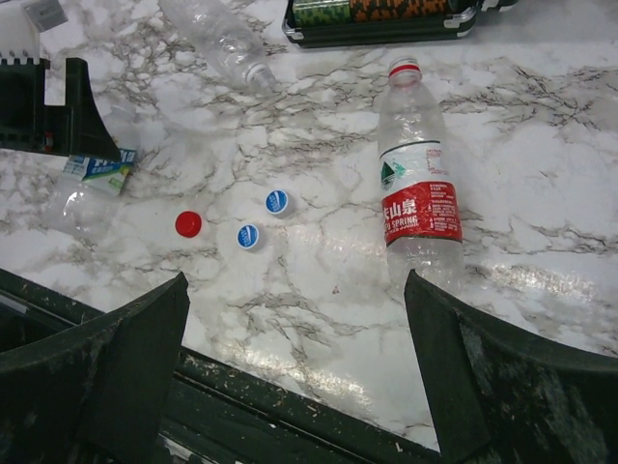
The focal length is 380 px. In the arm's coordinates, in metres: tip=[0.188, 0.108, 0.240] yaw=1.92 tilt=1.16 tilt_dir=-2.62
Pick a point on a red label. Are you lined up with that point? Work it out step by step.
Red label: pixel (421, 210)
Going straight down, the gripper lands at: (396, 311)
Gap right in the picture ~ 0.035 m
Gap up in the picture ~ 0.077 m
Picture right, in the arm's axes = (cos(yaw), sin(yaw)) = (cos(1.92), sin(1.92)) = (-0.342, 0.940)
Picture up, in the arm's axes = (-sin(yaw), cos(yaw)) = (-0.940, -0.342)
Move = gap right * picture right + gap up * picture up = 0.035 * (-0.342, 0.940) + 0.077 * (-0.940, -0.342) = (-0.084, 0.007) m
Goal = tip + move = (0.188, 0.108) + (-0.084, 0.007) = (0.104, 0.115) m
Length of the move = sqrt((-0.084)**2 + 0.007**2) = 0.084 m
Lined up (within 0.02 m)? 0.084 >= 0.02, so no
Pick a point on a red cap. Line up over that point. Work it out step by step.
Red cap: pixel (187, 221)
Going straight down, the gripper lands at: (396, 311)
Gap right in the picture ~ -0.240 m
Gap up in the picture ~ 0.112 m
Picture right, in the arm's axes = (cos(yaw), sin(yaw)) = (cos(1.92), sin(1.92)) = (-0.342, 0.940)
Picture up, in the arm's axes = (-sin(yaw), cos(yaw)) = (-0.940, -0.342)
Move = gap right * picture right + gap up * picture up = -0.240 * (-0.342, 0.940) + 0.112 * (-0.940, -0.342) = (-0.023, -0.264) m
Goal = tip + move = (0.188, 0.108) + (-0.023, -0.264) = (0.165, -0.156) m
Length of the move = sqrt((-0.023)**2 + (-0.264)**2) = 0.265 m
Lined up before the move (within 0.02 m)? 0.265 >= 0.02, so no
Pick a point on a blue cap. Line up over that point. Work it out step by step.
Blue cap: pixel (247, 237)
Going straight down, the gripper lands at: (396, 311)
Gap right in the picture ~ -0.154 m
Gap up in the picture ~ 0.083 m
Picture right, in the arm's axes = (cos(yaw), sin(yaw)) = (cos(1.92), sin(1.92)) = (-0.342, 0.940)
Picture up, in the arm's axes = (-sin(yaw), cos(yaw)) = (-0.940, -0.342)
Move = gap right * picture right + gap up * picture up = -0.154 * (-0.342, 0.940) + 0.083 * (-0.940, -0.342) = (-0.025, -0.173) m
Goal = tip + move = (0.188, 0.108) + (-0.025, -0.173) = (0.163, -0.065) m
Length of the move = sqrt((-0.025)**2 + (-0.173)**2) = 0.175 m
Lined up before the move (within 0.02 m)? 0.175 >= 0.02, so no
